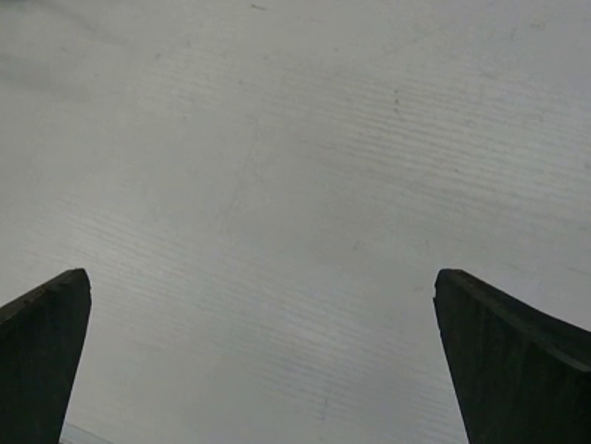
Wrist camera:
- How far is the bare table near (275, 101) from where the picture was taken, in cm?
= 32.2
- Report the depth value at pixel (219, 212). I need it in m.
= 0.329
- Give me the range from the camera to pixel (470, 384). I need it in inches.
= 5.1
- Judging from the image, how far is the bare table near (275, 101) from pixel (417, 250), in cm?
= 11.2
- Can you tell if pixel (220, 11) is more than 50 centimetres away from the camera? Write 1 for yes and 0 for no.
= 0
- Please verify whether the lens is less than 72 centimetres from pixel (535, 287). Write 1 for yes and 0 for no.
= 1
